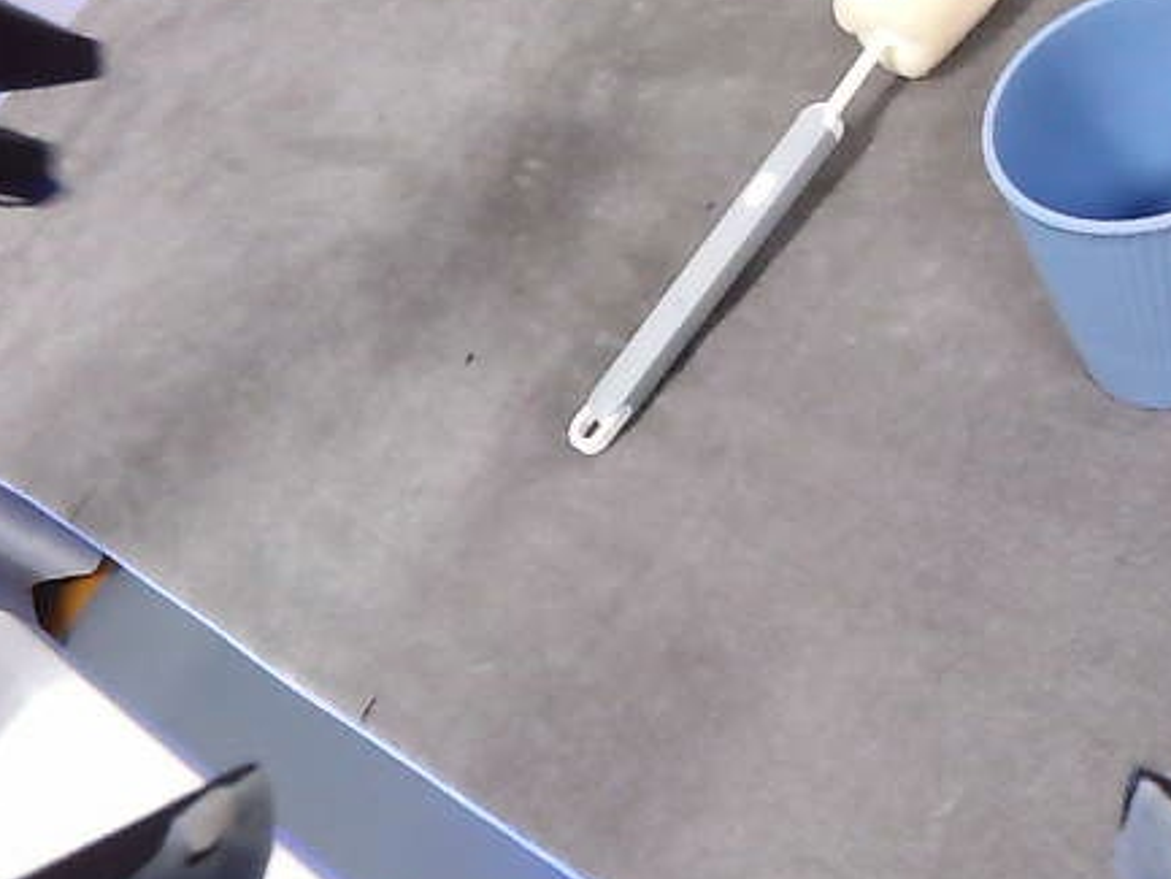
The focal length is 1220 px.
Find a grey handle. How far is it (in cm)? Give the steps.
Position in the image: (818, 131)
Edges: (578, 449), (832, 109)
Span in pixels = sqrt((832 - 578)^2 + (449 - 109)^2) = 424 px
Actual span: about 16.3 cm
Distance = focal length * actual span / span in pixels = 1220 * 16.3 / 424 = 46.9 cm
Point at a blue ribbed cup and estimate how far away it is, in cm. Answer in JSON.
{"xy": [1148, 125], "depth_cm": 35.1}
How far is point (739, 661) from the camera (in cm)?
40.7
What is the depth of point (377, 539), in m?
0.495
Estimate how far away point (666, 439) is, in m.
0.458
